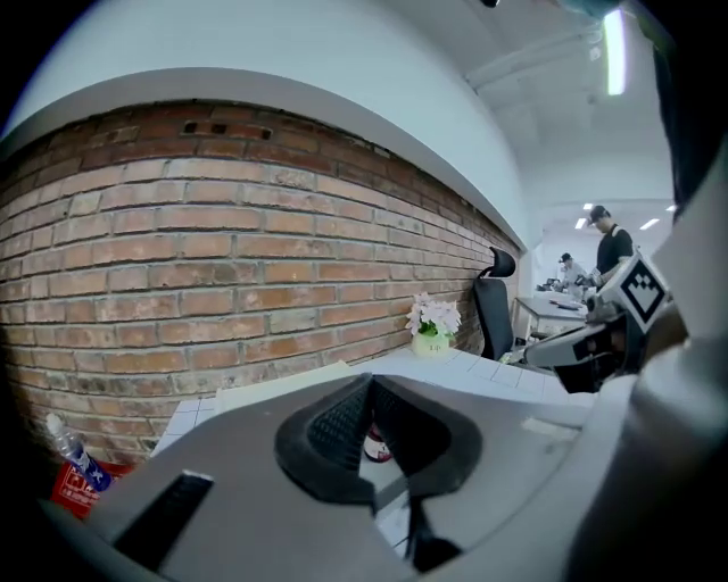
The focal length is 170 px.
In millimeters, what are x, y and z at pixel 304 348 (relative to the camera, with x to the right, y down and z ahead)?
(-153, 146, 405)

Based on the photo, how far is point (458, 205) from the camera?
0.81 m

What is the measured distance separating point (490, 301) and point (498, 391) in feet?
2.27

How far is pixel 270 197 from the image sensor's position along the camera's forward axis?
1.102ft

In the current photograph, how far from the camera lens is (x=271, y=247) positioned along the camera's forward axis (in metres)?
0.35

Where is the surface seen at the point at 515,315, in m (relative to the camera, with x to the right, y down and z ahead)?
(2.090, 0.349, 1.928)

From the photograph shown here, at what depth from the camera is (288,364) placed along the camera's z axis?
0.38 meters

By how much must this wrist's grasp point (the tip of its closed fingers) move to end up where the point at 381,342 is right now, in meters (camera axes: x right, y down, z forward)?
(0.045, 0.119, 0.439)

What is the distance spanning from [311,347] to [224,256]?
0.29 meters

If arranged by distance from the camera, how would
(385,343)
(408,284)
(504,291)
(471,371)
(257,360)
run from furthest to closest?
(504,291) > (408,284) > (385,343) > (471,371) > (257,360)

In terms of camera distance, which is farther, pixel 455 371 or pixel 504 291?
pixel 504 291

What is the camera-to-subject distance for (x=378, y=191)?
1.660 ft

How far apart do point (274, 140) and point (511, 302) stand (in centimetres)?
251.0

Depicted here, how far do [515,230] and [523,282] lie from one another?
125.0 cm

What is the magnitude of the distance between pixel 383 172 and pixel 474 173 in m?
0.47

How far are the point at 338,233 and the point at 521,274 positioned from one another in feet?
8.96

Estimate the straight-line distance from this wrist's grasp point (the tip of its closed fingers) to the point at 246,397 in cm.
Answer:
25.3

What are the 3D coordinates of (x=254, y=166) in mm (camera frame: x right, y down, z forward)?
(-257, -287, 304)

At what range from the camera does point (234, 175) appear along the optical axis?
11.19 inches

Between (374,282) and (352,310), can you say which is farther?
(374,282)

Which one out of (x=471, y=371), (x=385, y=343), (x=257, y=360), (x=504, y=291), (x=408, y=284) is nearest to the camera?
(x=257, y=360)

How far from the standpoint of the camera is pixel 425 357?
51.6 cm

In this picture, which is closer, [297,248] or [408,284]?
[297,248]

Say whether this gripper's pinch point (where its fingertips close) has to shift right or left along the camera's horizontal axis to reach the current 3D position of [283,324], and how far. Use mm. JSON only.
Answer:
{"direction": "left", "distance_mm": 198}

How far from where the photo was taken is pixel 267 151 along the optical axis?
0.32 m

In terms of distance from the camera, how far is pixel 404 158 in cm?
51.0

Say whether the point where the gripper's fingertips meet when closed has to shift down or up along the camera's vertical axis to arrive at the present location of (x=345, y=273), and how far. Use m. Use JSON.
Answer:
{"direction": "up", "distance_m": 0.100}
